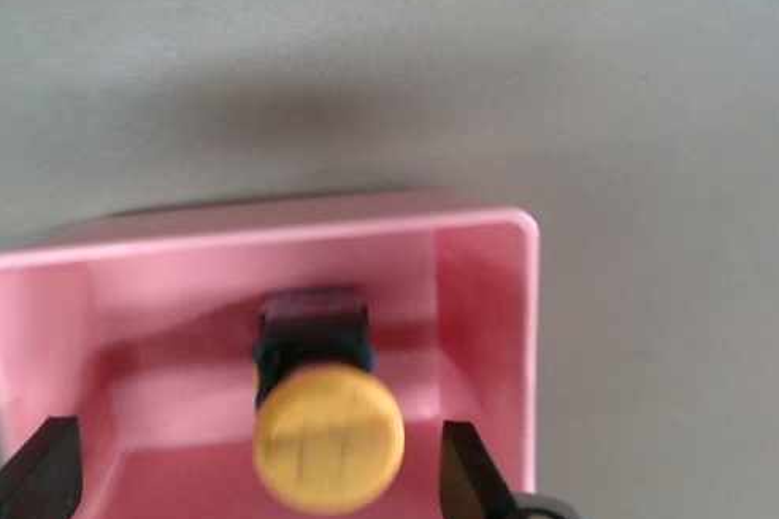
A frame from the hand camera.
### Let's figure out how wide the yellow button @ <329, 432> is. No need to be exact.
4 centimetres

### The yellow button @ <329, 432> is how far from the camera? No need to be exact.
15 centimetres

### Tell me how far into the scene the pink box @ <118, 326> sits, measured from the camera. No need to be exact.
23 centimetres

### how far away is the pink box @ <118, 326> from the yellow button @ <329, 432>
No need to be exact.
11 centimetres

